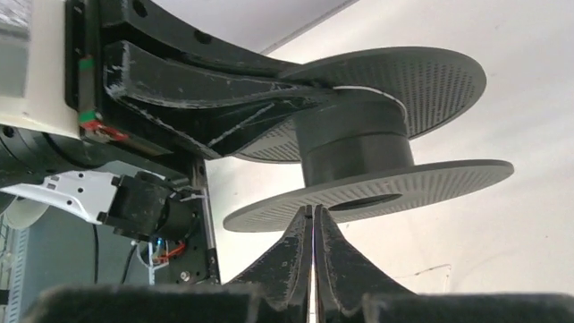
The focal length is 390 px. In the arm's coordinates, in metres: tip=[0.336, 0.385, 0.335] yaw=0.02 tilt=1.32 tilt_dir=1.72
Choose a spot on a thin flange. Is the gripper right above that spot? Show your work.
Thin flange: pixel (399, 190)
Going straight down, the gripper lands at: (450, 288)
Gap right in the picture ≈ 0.014 m (measured in the arm's xy plane; from this camera angle, the point appears left of the landing spot)
Gap up in the picture ≈ 0.034 m
Picture right, in the arm's axes = (cos(yaw), sin(yaw)) = (cos(0.02), sin(0.02)) = (1.000, 0.020)
Picture up, in the arm's axes = (-sin(yaw), cos(yaw)) = (-0.020, 1.000)
Move = gap right · picture right + gap up · picture up = 0.014 · (1.000, 0.020) + 0.034 · (-0.020, 1.000) = (0.013, 0.034) m
Target = tip + move = (0.336, 0.385) + (0.013, 0.034) = (0.349, 0.419) m
Distance to move = √(0.013² + 0.034²) = 0.036 m
Lined up (within 0.02 m)? 0.036 ≥ 0.02, so no
